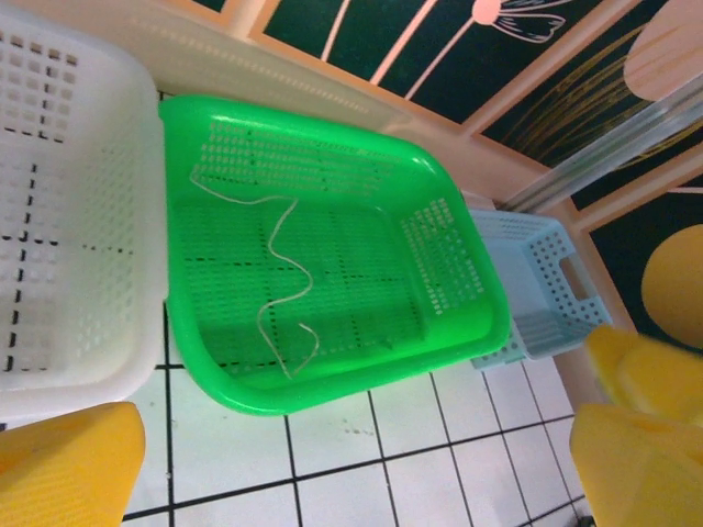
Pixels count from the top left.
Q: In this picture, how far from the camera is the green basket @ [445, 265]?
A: ~54.1 cm
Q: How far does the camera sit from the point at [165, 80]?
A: ~44.8 cm
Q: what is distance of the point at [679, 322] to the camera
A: ~62.7 cm
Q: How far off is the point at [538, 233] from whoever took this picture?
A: ~76.3 cm
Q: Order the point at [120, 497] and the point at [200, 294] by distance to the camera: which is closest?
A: the point at [120, 497]
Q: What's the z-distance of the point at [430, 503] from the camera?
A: ~43.1 cm
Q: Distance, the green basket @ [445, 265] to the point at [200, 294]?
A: ~29.8 cm
